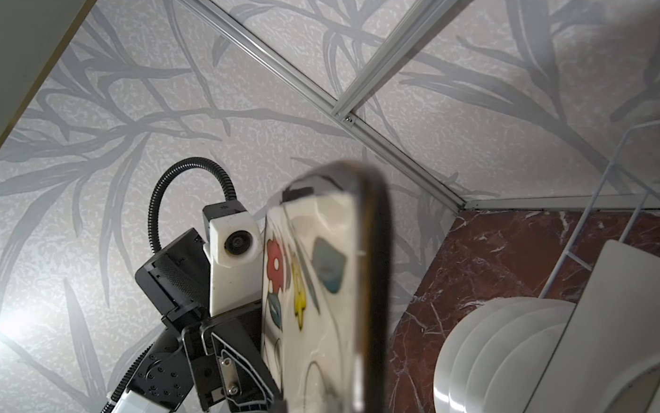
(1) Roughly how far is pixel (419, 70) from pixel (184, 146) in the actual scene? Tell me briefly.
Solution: Looks like 52.5 cm.
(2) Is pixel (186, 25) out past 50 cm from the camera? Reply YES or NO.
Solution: YES
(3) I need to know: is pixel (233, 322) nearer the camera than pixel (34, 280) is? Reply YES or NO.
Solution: YES
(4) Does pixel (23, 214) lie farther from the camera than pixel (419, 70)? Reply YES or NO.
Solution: YES
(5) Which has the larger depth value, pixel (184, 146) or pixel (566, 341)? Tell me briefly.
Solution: Farther: pixel (184, 146)
